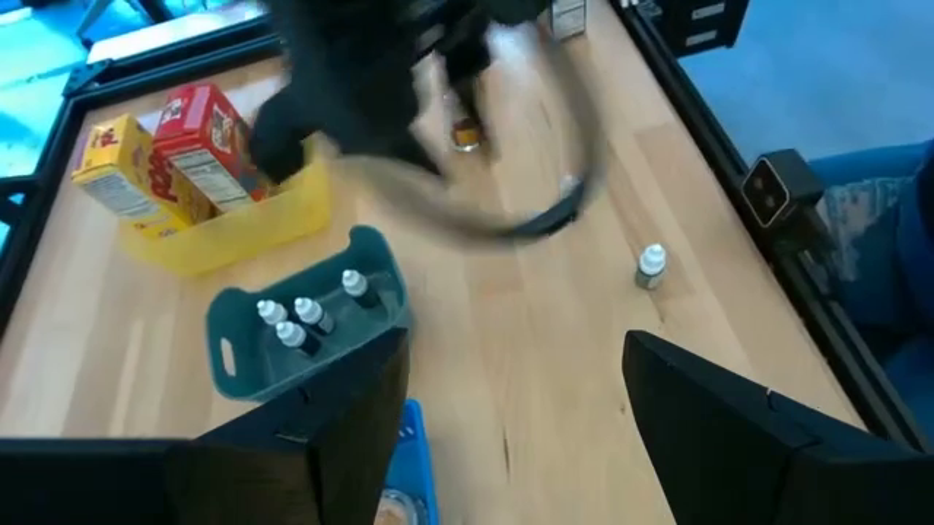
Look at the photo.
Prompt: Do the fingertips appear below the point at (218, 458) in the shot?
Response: no

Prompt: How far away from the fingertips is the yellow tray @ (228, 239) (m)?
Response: 0.405

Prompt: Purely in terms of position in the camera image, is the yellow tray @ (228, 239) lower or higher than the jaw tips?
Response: higher

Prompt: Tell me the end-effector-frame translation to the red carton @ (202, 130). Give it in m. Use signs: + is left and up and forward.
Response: (+0.234, +0.029, +0.306)

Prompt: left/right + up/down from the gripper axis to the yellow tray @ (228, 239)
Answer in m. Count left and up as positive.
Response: (+0.237, -0.070)

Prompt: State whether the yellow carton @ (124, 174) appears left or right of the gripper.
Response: left

